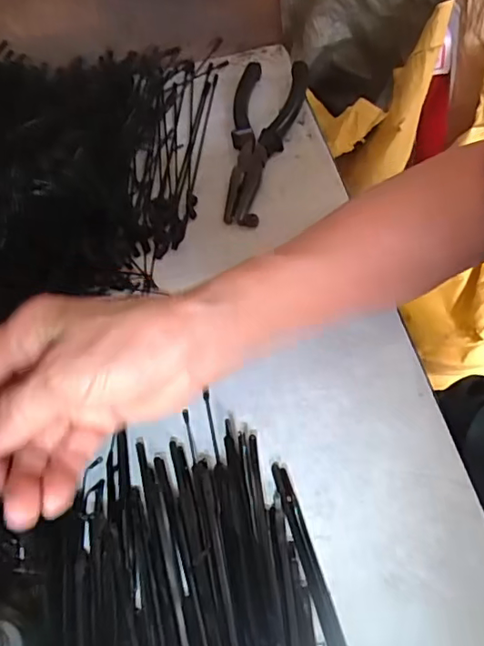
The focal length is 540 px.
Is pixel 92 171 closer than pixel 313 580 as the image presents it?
No

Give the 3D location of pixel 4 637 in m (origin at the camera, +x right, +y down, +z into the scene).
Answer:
(-0.098, 0.130, 0.251)

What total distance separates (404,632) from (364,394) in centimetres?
11.7

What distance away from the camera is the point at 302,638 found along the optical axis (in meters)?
0.26

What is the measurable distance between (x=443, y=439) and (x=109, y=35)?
439mm

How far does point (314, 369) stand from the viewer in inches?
12.89

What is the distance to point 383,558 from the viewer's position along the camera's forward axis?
27.3 cm

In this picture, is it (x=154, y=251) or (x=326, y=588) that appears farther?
(x=154, y=251)

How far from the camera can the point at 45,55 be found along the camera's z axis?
1.619ft

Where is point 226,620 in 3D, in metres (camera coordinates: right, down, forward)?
(-0.006, 0.134, 0.261)

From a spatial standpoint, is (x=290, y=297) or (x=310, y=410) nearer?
(x=290, y=297)

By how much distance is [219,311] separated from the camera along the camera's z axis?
240mm

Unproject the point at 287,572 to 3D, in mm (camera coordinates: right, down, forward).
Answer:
(23, 120, 275)

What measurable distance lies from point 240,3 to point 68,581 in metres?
0.47

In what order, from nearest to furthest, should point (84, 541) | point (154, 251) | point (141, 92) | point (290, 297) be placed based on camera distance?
1. point (290, 297)
2. point (84, 541)
3. point (154, 251)
4. point (141, 92)

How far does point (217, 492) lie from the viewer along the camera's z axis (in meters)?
0.30

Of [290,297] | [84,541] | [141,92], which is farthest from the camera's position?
[141,92]

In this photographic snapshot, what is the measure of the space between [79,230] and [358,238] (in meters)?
0.20

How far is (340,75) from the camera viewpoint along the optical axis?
73.2 centimetres

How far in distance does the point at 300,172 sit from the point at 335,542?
26.7cm

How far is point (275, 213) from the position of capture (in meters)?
0.40

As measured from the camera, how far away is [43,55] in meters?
0.49

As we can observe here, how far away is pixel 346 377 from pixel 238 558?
0.373 feet
